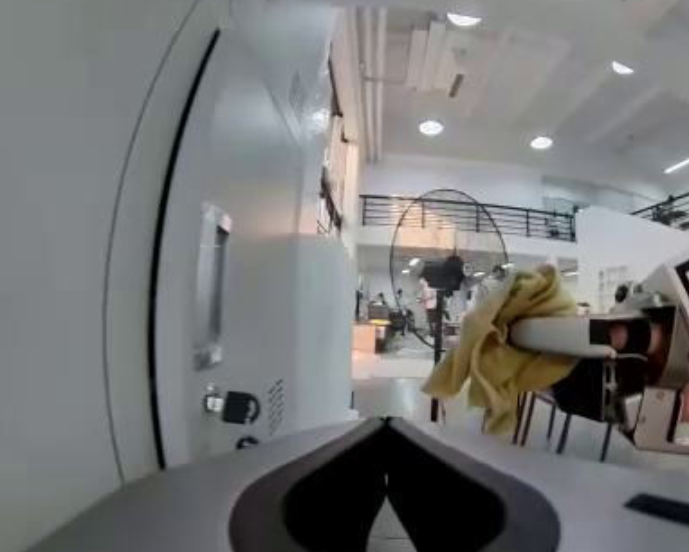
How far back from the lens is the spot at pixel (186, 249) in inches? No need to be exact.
7 inches

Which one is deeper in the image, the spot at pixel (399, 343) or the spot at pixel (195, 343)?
The spot at pixel (399, 343)

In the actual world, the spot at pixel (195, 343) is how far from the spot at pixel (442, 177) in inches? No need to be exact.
275 inches

